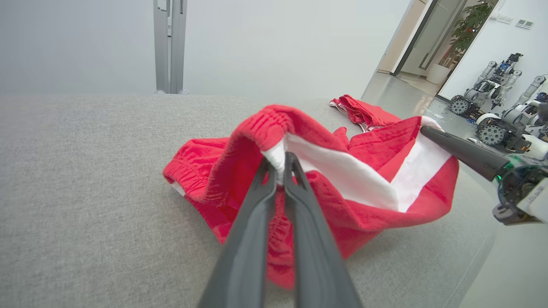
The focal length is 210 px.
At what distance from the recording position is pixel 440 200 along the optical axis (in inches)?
8.14

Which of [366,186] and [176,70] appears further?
[176,70]

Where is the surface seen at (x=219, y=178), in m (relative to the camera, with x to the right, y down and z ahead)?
(-0.032, 0.019, 0.125)

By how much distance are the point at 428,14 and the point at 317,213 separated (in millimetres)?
5063

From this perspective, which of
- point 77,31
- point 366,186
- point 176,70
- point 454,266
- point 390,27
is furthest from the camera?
point 390,27

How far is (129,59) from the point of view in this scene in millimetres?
562

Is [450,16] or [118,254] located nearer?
[118,254]

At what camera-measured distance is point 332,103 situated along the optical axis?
560 mm

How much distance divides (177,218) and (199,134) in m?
0.135

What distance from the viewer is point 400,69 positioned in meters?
4.141

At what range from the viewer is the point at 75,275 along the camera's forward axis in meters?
0.137

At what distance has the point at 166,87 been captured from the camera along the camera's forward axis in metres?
0.655

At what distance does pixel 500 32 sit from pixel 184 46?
4.645m

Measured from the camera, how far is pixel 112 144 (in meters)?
0.238

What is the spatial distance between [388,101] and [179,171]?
292.1 centimetres

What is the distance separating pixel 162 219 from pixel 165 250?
29 mm

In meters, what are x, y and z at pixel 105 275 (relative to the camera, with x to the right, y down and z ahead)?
(-0.121, 0.092, 0.143)

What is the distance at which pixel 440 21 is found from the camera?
3.771 meters

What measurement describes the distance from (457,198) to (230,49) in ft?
2.317

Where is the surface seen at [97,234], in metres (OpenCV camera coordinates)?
(-0.140, 0.070, 0.161)

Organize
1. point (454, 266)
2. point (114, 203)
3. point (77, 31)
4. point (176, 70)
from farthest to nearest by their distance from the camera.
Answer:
point (176, 70) > point (77, 31) > point (454, 266) > point (114, 203)

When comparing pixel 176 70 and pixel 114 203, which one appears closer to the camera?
pixel 114 203

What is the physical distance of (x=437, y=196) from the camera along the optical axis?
209mm
